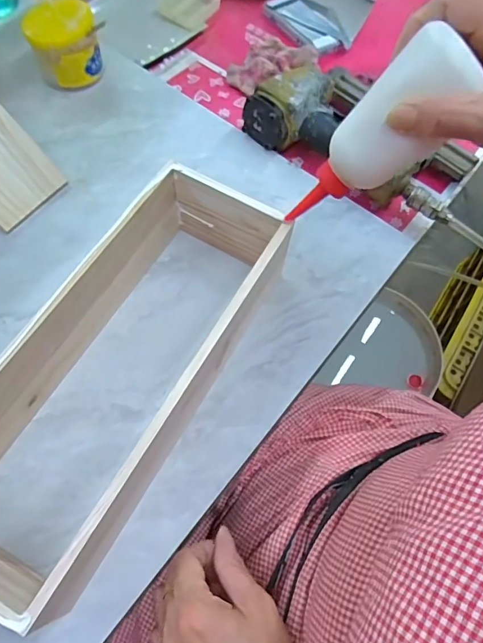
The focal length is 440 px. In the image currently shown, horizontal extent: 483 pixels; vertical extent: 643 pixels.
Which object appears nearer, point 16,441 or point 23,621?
point 23,621

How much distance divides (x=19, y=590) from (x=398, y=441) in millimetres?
309

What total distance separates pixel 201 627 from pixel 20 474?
189 mm

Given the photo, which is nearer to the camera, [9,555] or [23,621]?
[23,621]

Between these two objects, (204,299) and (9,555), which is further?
(204,299)

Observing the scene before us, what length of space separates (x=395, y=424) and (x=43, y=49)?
550 mm

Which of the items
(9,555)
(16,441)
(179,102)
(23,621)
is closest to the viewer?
(23,621)

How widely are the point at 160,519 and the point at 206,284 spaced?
0.218 meters

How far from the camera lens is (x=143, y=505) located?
35.1 centimetres

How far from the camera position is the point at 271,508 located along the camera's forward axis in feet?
1.291

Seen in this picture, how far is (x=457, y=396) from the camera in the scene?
81.9 centimetres

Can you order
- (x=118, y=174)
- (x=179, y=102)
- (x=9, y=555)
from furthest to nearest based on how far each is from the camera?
(x=179, y=102) > (x=118, y=174) > (x=9, y=555)

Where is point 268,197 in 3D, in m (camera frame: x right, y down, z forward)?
(0.030, -0.138, 0.498)

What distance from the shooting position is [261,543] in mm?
368

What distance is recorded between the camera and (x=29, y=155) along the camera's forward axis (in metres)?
0.465

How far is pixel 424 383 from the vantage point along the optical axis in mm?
795

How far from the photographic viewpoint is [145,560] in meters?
0.332

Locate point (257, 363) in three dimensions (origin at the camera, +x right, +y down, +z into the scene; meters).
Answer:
(0.015, 0.040, 0.414)

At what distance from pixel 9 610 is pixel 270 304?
1.026 feet

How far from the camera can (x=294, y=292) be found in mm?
445

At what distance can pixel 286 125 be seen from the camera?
49.9cm

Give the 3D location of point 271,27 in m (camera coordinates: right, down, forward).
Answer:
(0.044, -0.426, 0.654)

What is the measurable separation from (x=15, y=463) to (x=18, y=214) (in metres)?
0.250
